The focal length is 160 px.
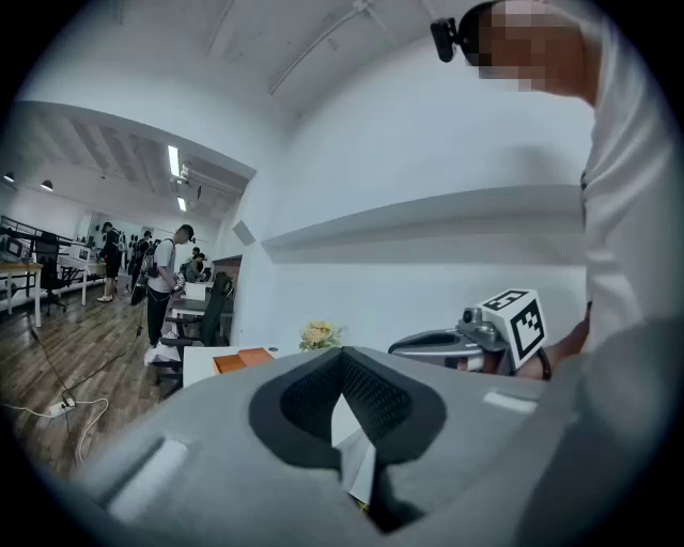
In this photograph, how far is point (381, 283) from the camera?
636 mm

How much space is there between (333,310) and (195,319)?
271.9cm

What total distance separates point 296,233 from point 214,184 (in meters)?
3.12

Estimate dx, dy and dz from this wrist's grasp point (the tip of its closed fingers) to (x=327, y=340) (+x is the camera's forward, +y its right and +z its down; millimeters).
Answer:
(459, -62, 202)

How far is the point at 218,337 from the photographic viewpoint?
2224mm

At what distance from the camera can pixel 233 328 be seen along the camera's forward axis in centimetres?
131.3

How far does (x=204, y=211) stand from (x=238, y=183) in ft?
8.03

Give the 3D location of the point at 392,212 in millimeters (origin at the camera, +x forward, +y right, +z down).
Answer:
(523, 174, -206)

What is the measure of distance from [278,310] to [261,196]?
967 millimetres

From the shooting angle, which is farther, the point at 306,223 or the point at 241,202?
the point at 241,202

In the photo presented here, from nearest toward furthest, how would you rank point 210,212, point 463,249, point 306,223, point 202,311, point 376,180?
point 463,249
point 376,180
point 306,223
point 202,311
point 210,212

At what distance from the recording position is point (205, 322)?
120.6cm

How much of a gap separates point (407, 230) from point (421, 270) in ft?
0.57

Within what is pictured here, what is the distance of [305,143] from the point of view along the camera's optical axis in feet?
3.57

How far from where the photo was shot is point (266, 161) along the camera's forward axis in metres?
1.27

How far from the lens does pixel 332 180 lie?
2.326ft

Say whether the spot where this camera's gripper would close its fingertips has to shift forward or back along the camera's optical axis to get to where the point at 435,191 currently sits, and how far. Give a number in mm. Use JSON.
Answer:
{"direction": "forward", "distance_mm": 275}

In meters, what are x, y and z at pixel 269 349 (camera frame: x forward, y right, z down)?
(0.909, -0.456, 0.495)

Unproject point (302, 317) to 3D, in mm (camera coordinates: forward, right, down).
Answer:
(921, -232, 275)

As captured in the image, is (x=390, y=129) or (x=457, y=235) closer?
(x=457, y=235)

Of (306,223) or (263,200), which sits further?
(263,200)

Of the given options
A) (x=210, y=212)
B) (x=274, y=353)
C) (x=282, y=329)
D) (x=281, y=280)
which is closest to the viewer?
(x=274, y=353)

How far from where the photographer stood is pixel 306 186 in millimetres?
874

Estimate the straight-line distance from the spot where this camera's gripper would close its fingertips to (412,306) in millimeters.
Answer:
494

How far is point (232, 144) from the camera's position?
1.03 m

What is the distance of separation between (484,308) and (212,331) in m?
1.66

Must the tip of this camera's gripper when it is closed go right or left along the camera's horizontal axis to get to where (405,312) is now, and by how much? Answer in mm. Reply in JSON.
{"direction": "right", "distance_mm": 220}
